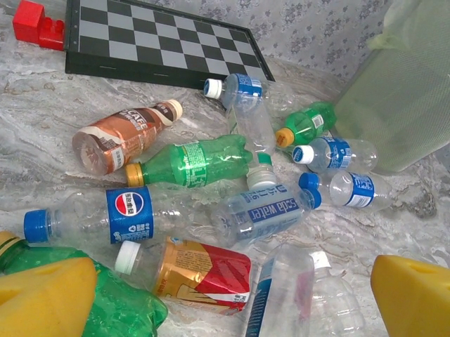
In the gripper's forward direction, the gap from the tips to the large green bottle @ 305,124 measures 15.2 inches.
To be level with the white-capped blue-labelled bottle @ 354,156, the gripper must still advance 14.4 inches.
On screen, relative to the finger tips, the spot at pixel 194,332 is lower.
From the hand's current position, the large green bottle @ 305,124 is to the right.
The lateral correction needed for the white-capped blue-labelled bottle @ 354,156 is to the right.
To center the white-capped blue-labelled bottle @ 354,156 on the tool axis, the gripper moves 8.2 inches right and 4.3 inches down.
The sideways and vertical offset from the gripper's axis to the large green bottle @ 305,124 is 4.9 inches right and 2.4 inches down.
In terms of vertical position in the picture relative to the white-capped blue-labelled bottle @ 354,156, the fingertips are further down.
